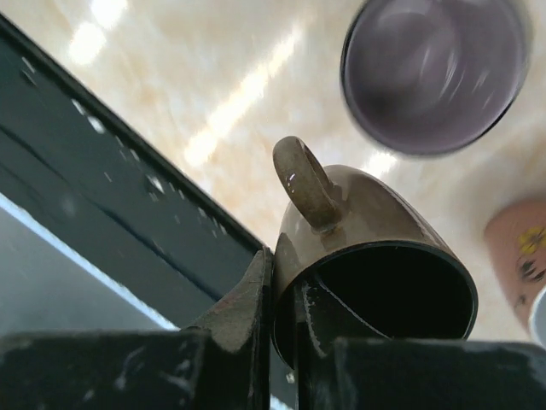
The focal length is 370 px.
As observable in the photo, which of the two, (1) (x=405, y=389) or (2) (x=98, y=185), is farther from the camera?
(2) (x=98, y=185)

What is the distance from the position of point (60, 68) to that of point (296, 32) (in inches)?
7.13

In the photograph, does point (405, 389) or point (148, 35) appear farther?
point (148, 35)

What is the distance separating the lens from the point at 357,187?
13.3cm

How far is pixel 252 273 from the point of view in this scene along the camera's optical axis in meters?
0.115

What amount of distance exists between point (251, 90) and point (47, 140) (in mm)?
173

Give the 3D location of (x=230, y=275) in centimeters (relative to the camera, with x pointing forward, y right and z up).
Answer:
(33.8, -3.8, -6.4)

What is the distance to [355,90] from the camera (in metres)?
0.188

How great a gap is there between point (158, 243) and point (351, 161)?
18.3 centimetres

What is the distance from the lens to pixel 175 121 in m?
0.292

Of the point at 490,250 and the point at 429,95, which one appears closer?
the point at 429,95

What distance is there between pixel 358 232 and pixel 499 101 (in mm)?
129

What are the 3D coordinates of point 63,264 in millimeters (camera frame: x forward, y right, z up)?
(354, -195, -55)

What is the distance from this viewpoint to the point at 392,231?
10.7 centimetres

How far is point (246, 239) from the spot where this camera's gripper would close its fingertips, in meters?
0.178

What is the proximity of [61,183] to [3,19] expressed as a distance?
0.125 metres

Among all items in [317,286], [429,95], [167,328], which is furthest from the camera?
[167,328]

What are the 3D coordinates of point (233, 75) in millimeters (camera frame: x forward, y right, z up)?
(272, -29, 94)

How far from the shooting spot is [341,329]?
0.242 ft

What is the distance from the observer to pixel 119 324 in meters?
0.376

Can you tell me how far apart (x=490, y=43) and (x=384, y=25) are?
0.254ft

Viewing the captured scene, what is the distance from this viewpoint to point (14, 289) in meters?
0.374

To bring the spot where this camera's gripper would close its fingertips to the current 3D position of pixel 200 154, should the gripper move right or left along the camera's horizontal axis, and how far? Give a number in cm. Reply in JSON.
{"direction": "left", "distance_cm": 6.3}

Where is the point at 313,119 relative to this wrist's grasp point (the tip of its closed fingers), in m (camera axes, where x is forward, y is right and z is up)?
(0.127, 0.025, 0.086)

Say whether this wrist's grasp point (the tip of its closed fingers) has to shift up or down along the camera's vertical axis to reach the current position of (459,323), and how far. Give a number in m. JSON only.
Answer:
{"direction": "down", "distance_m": 0.018}

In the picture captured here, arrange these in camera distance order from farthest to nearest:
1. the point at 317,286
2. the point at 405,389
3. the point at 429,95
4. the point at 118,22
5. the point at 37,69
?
1. the point at 37,69
2. the point at 118,22
3. the point at 429,95
4. the point at 317,286
5. the point at 405,389

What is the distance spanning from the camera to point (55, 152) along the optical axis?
31.1 cm
